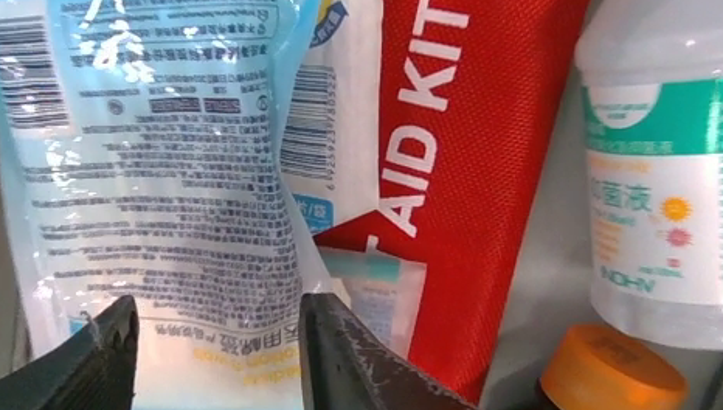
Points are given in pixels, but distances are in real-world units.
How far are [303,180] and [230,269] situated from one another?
0.028 m

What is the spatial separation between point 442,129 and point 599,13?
0.042 meters

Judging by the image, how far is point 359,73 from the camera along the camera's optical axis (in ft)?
0.492

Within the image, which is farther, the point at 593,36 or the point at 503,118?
the point at 503,118

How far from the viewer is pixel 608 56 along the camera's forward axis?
0.140 metres

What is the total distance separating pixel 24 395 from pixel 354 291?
0.339ft

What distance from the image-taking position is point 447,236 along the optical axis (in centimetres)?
17.3

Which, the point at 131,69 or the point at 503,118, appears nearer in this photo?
the point at 131,69

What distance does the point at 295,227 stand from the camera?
0.518 ft

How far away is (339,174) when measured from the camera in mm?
159

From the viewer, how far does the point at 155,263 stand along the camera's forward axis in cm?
16.1

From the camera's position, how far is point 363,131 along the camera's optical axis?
15.7cm

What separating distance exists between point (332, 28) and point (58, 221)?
0.083 metres

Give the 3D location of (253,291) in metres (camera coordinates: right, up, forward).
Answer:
(-0.027, -0.021, 0.163)

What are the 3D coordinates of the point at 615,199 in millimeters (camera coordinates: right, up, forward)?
(51, 1, 146)

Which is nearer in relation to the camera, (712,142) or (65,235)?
(712,142)

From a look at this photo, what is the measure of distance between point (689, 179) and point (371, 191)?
0.065 metres

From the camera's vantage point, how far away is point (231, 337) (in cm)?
16.9

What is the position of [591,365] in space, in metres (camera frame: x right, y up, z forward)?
(0.051, -0.036, 0.160)

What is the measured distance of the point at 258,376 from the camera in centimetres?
17.4
